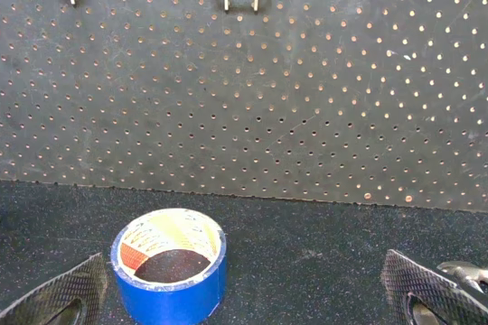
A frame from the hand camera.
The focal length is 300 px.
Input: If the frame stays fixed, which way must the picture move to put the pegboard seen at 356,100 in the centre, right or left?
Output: left
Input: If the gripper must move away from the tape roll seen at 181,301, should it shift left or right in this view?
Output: right
